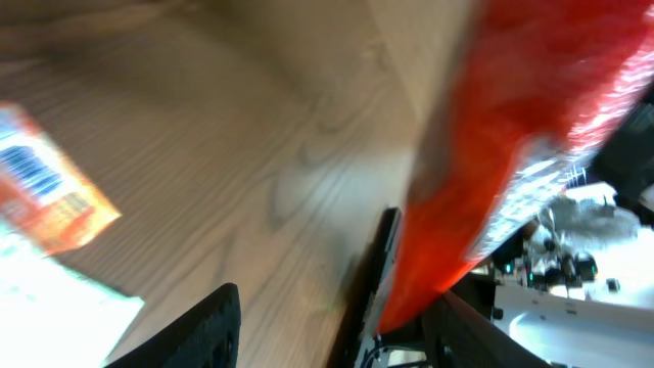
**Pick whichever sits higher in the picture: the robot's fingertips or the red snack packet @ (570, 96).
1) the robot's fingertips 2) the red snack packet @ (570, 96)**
2

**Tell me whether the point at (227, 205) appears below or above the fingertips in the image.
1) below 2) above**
2

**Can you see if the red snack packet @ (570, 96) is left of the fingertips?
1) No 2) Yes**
1

